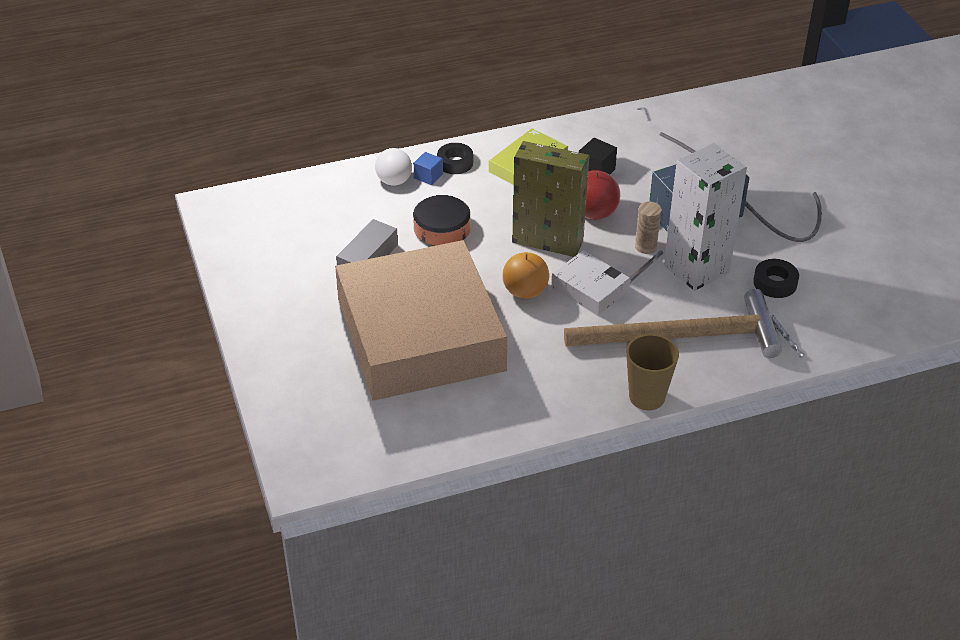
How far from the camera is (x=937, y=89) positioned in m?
2.434

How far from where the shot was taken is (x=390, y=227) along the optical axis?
2130 mm

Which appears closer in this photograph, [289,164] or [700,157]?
[700,157]

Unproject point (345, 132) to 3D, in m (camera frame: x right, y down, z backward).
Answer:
(-0.340, -0.474, -3.693)

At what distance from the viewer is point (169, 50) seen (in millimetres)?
3950

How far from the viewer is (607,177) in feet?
7.088

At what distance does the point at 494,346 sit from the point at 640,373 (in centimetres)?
19.9

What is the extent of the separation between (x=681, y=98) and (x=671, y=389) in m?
0.659

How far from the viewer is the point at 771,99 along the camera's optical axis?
241.3cm

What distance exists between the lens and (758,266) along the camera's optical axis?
2.093 m

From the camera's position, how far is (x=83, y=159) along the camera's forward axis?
142.19 inches

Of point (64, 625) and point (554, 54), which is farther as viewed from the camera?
point (554, 54)

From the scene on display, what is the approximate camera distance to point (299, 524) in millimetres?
1531

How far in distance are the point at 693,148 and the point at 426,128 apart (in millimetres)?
1482

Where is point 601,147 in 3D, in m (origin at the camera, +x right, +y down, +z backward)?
(0.187, -0.265, -2.249)

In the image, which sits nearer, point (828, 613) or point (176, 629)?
point (828, 613)

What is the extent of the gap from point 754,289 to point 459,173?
50.7cm
